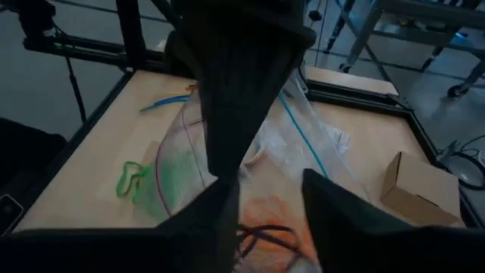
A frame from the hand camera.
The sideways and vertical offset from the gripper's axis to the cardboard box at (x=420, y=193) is 11.3 inches to the right and 7.1 inches down.
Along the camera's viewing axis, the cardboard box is 16.4 inches out.
